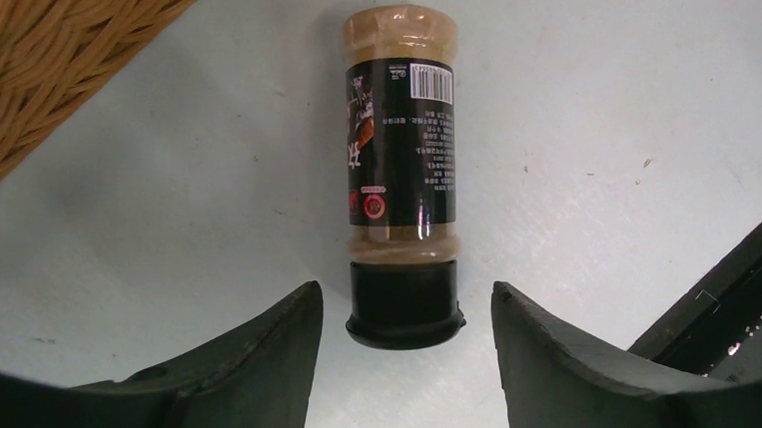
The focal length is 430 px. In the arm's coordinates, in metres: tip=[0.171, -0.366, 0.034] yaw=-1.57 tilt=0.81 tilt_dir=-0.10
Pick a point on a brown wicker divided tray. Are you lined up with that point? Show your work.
Brown wicker divided tray: pixel (55, 69)
Where the gripper would land if it went straight down: (406, 290)
Gap right in the image: about -0.107 m
Gap up in the image: about 0.071 m
Image right, in the arm's axes = (cos(yaw), sin(yaw)) = (cos(-1.57), sin(-1.57)) = (0.001, -1.000)
Image up, in the arm's axes = (-sin(yaw), cos(yaw)) = (1.000, 0.001)
Move = gap right * image right + gap up * image up = -0.107 * (0.001, -1.000) + 0.071 * (1.000, 0.001) = (0.071, 0.107) m
Target = tip + move = (0.171, -0.366) + (0.071, 0.107) = (0.242, -0.259) m
Distance to move = sqrt(0.071^2 + 0.107^2) = 0.128 m
Lined up (within 0.02 m)? 0.128 >= 0.02, so no
